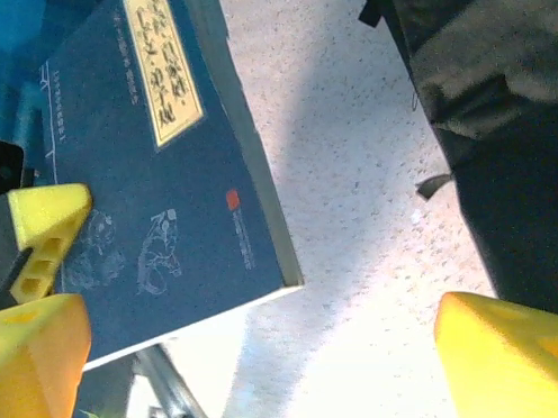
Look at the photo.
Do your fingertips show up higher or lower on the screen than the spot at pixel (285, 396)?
Higher
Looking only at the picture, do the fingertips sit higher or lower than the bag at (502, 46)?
Lower
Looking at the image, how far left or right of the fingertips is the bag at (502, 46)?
Right by 0.112 m
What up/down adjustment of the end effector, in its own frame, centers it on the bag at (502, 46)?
Up by 0.027 m
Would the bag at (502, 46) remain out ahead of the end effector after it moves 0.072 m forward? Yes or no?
Yes
